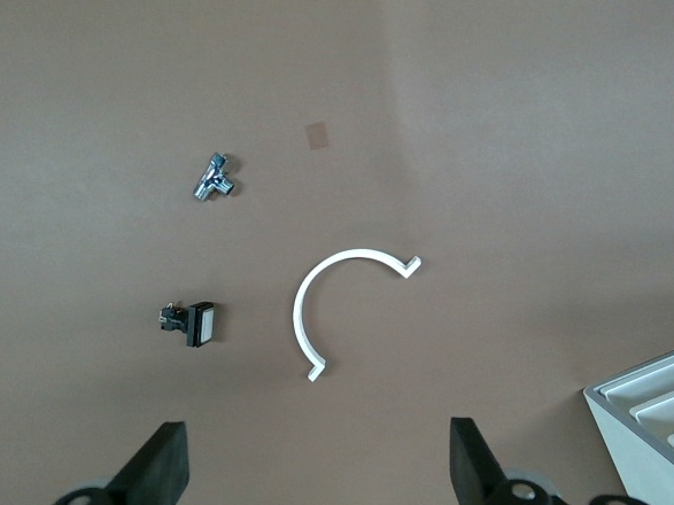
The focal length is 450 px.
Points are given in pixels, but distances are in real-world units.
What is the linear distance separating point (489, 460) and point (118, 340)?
0.56m

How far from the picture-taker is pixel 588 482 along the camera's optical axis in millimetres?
560

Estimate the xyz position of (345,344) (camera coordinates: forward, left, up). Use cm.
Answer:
(55.7, -1.0, -11.6)

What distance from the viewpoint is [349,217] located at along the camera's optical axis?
54.1cm

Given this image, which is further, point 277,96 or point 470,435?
point 277,96

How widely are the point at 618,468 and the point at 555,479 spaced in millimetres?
78

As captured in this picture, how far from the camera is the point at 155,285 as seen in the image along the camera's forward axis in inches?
22.08

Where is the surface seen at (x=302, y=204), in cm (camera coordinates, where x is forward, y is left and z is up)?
(54.2, 4.1, 5.8)

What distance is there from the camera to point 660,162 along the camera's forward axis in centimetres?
51.9

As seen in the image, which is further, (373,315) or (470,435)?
(373,315)

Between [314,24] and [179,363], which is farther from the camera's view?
[179,363]

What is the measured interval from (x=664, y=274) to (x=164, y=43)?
0.67 meters

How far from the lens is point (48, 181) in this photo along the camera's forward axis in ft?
1.82

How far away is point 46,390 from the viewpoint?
58.0 cm

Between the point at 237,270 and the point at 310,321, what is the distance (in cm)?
11.1

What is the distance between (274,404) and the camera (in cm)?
56.9

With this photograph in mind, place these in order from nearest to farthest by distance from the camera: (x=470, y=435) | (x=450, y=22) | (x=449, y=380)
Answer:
(x=470, y=435)
(x=450, y=22)
(x=449, y=380)

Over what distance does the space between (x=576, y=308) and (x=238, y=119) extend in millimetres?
474

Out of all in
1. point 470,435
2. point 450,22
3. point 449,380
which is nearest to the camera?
point 470,435

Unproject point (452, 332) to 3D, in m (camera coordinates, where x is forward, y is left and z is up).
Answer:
(0.550, -0.145, -0.100)

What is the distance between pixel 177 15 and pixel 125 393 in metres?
0.47

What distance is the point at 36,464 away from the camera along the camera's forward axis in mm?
590

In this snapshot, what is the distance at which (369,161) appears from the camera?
53.4 centimetres
